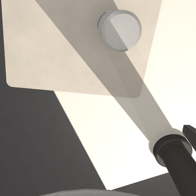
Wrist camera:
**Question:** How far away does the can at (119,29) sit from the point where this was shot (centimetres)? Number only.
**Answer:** 26.2

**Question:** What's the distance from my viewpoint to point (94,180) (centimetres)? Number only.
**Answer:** 159.6

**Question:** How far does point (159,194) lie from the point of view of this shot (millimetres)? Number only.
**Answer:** 1700

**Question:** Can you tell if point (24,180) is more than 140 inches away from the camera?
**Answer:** no

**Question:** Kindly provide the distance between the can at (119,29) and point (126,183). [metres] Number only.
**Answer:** 0.446

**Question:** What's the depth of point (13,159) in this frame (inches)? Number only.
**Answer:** 57.7

